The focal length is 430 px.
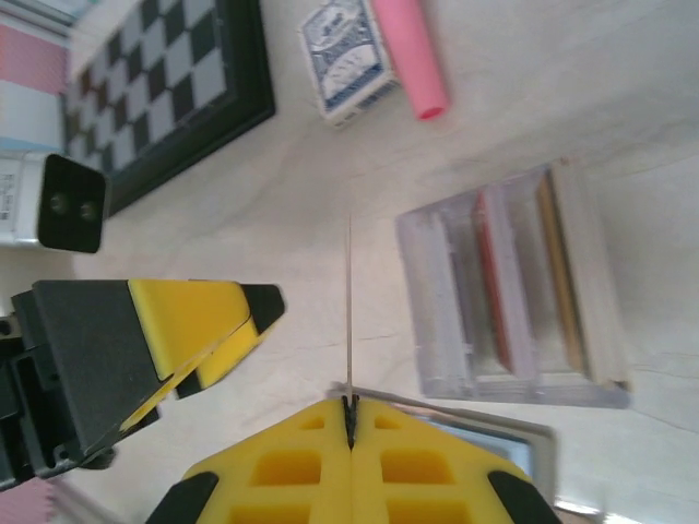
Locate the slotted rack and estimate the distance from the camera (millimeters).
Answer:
(437, 296), 219 millimeters

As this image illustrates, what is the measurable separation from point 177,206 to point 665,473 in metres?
0.459

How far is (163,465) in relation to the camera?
1.574ft

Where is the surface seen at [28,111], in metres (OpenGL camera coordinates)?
(-0.501, 0.241, -0.675)

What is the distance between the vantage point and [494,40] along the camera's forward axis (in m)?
0.259

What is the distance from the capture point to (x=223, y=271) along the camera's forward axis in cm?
41.7

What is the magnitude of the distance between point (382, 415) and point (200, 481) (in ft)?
0.114

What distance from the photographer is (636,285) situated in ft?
0.702

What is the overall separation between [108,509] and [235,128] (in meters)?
0.526

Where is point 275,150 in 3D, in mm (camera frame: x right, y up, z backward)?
(-60, 99, -375)

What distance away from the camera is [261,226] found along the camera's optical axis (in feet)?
1.262

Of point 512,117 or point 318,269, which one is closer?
point 512,117

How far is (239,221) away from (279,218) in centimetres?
5.2

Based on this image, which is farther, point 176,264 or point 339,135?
point 176,264

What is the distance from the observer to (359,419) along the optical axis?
0.080 m

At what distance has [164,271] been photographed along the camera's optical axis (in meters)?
0.484

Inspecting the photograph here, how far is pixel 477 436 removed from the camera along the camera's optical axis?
255mm

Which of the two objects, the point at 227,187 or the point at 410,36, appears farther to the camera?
the point at 227,187
